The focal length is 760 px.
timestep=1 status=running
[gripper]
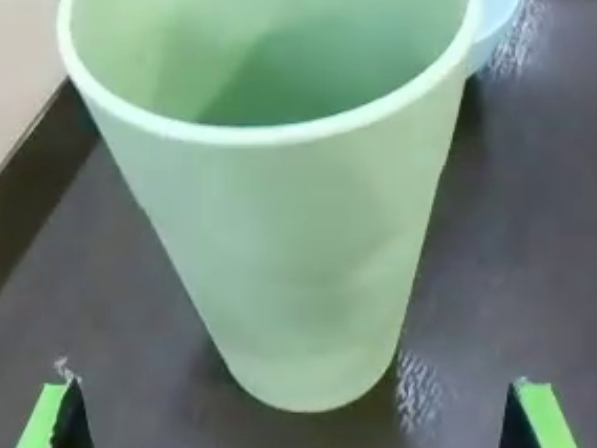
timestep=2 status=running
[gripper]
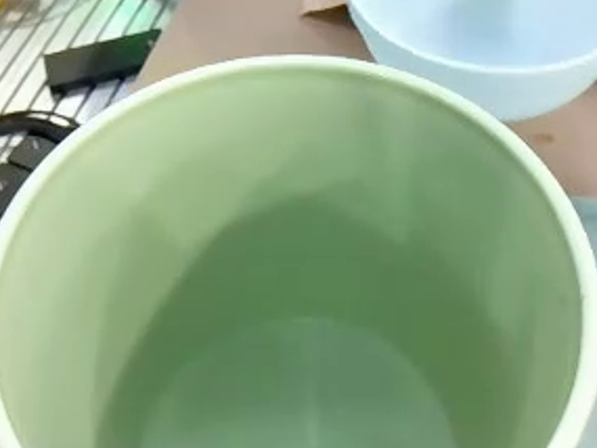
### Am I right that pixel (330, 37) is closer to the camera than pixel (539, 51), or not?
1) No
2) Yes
1

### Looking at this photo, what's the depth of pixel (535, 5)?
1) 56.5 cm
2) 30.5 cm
2

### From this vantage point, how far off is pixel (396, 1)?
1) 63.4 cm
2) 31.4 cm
2

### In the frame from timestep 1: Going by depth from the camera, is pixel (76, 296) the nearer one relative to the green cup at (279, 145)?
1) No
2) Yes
1

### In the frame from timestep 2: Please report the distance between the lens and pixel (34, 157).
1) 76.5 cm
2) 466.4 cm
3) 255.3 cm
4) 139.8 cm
1

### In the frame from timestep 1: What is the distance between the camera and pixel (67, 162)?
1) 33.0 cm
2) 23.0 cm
1

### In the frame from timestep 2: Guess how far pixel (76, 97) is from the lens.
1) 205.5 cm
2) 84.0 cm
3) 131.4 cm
2

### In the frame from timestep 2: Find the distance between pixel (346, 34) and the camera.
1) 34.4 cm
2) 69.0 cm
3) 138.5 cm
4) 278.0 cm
2

